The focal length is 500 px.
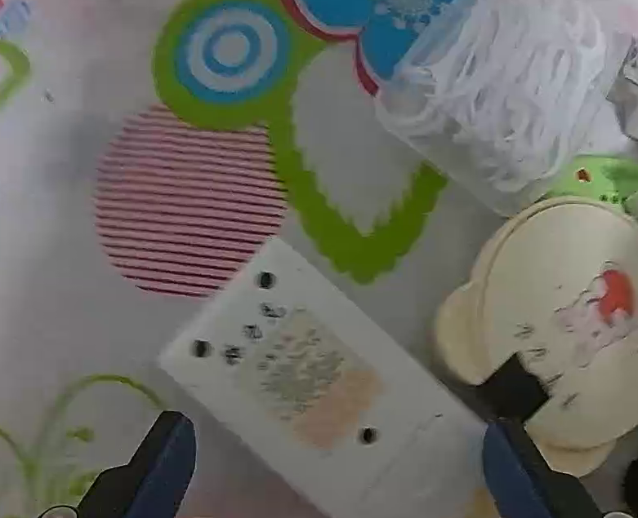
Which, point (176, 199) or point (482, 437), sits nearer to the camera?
point (482, 437)

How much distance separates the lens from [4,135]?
14.0 centimetres

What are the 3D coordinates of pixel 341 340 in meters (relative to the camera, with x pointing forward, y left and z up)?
(0.121, -0.005, -0.020)

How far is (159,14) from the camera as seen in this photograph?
15.2cm

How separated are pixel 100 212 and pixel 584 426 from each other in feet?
0.506

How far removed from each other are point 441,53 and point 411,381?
0.322 ft

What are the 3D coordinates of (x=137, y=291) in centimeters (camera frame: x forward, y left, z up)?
(13.6, 5.2, -0.9)

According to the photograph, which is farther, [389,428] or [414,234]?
[414,234]

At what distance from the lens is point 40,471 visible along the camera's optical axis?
0.124 m

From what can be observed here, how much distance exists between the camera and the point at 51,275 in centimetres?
13.5

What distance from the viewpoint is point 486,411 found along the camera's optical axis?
0.134 metres

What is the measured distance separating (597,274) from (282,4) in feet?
0.438

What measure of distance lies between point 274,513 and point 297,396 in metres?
0.042

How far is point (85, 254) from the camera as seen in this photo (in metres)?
0.137

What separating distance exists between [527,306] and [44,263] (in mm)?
140

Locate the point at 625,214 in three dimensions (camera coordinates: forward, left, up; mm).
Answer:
(134, -94, 15)

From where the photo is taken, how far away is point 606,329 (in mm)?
128

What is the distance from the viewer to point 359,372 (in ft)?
0.391

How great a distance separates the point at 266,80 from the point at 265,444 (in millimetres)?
107

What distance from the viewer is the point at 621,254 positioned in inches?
5.19
